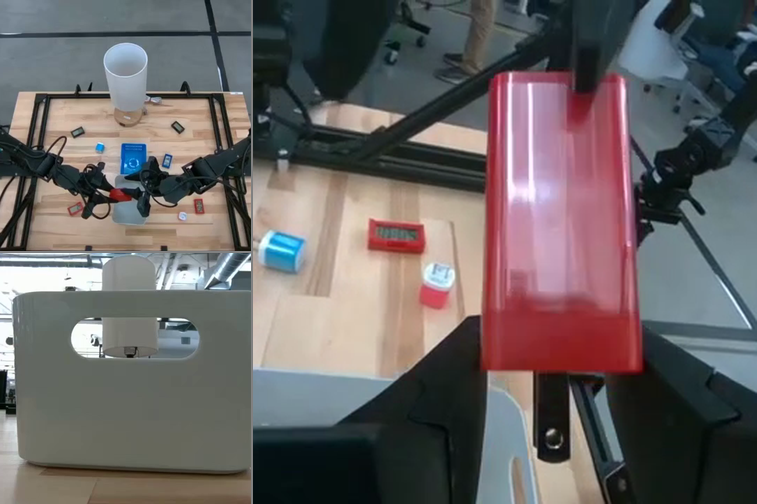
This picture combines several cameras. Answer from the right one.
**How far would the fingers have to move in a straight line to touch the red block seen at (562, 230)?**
~1.7 inches.

